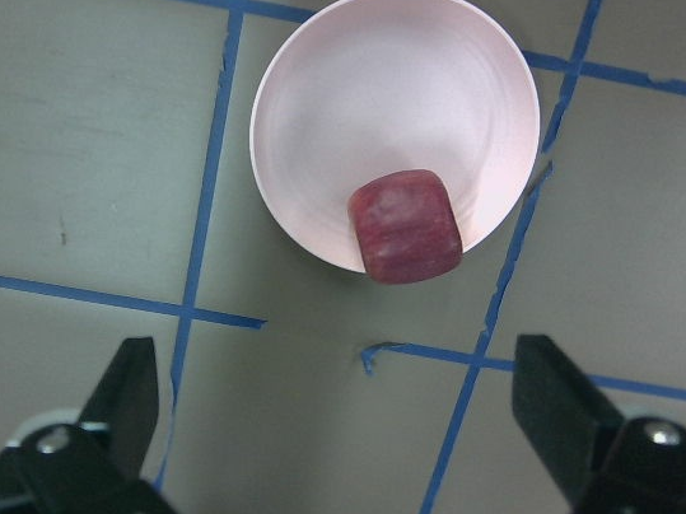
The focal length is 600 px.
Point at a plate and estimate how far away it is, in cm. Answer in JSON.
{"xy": [397, 79], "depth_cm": 41.6}
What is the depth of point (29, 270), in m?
0.461
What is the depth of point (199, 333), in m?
0.479
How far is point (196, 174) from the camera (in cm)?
44.0
